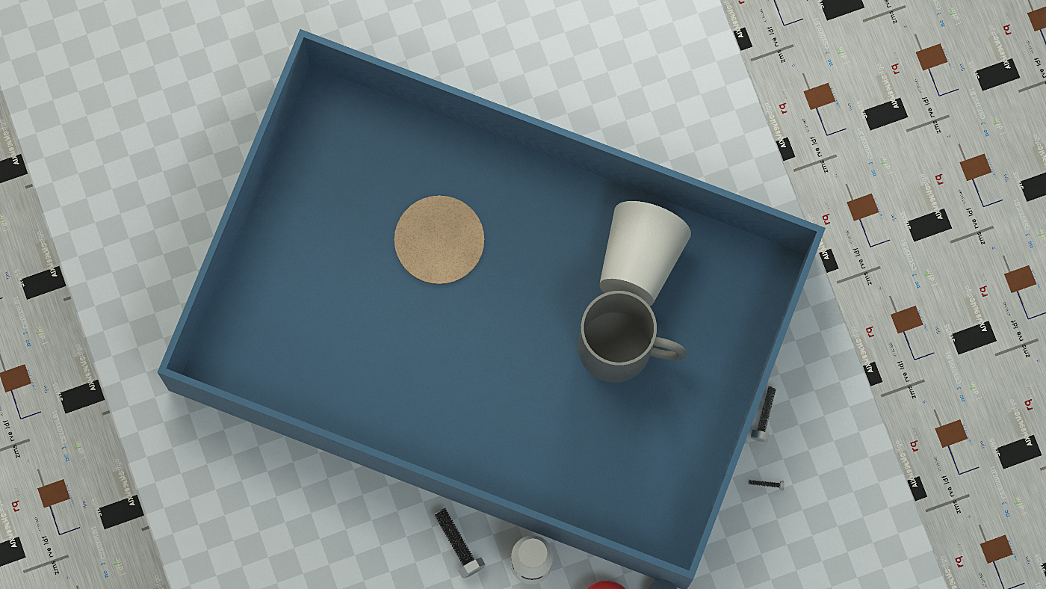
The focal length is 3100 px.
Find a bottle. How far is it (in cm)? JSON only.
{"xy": [531, 560], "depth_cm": 322.9}
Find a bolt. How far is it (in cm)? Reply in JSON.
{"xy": [459, 545], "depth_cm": 332.1}
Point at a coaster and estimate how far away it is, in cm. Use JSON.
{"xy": [439, 240], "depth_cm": 339.6}
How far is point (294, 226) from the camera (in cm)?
340.1
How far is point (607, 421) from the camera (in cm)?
336.4
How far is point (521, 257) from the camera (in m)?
3.397
